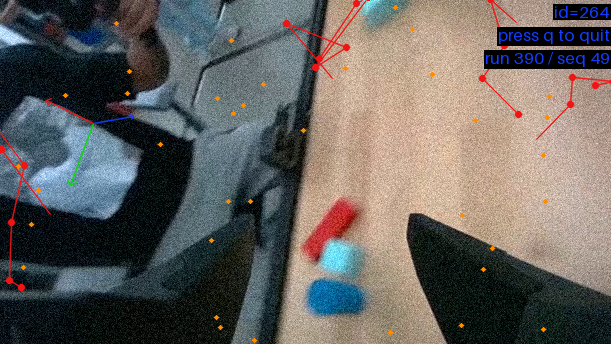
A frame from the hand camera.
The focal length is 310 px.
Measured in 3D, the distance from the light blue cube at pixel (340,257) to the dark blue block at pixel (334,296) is 49 millimeters.
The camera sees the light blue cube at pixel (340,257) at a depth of 301 millimeters.
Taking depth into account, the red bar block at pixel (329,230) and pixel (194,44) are 2616 millimeters apart.
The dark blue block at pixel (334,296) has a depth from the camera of 258 millimeters.
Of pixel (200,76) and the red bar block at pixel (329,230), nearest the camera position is the red bar block at pixel (329,230).
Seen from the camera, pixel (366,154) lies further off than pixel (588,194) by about 123 millimeters.
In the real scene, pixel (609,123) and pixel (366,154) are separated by 208 millimeters, point to point.
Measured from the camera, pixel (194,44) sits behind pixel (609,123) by 2279 millimeters.
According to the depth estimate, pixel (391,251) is 303 millimeters from the camera.
